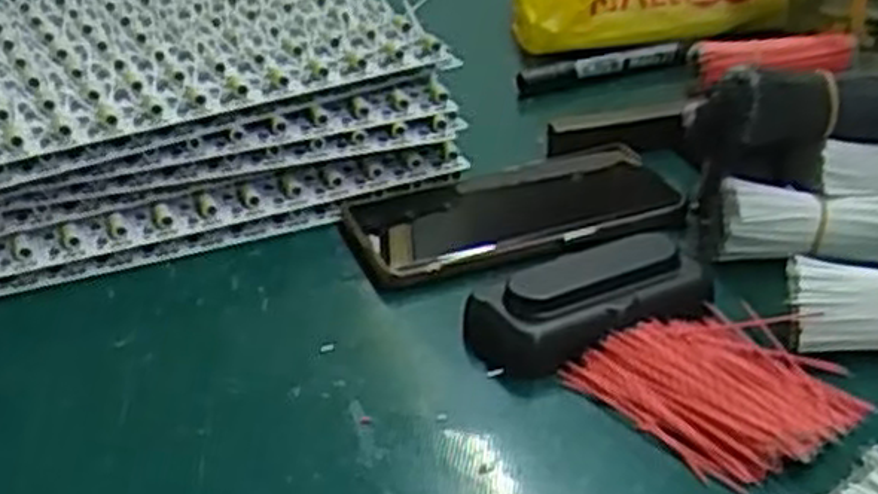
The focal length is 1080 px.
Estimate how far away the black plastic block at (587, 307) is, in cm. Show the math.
Opposite edges: (465, 349), (697, 258)
Physical size: about 10.7 cm
Size in the image = sqrt((697 - 465)^2 + (349 - 258)^2) = 249 px
Depth = focal length * physical size / size in the image = 1080 * 10.7 / 249 = 46.4 cm
